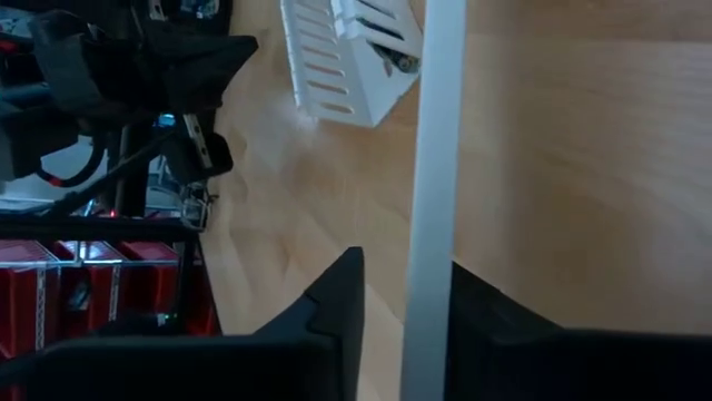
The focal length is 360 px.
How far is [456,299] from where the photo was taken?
7.4 cm

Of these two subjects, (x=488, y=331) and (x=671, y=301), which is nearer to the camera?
(x=488, y=331)

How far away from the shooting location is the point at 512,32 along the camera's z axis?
121 mm

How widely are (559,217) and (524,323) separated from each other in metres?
0.06

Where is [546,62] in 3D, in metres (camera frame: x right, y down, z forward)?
(0.058, -0.043, 0.110)

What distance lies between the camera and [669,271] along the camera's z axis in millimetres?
84

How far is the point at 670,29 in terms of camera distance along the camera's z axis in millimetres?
87

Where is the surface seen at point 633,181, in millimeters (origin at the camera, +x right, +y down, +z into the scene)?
(70, -5, 90)

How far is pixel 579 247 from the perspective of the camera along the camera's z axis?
0.10 metres

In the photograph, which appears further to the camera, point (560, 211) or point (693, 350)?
point (560, 211)

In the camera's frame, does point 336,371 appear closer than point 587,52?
Yes

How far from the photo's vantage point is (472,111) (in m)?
0.14

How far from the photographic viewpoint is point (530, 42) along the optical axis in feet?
0.38

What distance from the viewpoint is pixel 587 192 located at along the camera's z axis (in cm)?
9.8

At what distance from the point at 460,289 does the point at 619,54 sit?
0.08 meters

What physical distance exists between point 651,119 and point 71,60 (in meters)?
0.33
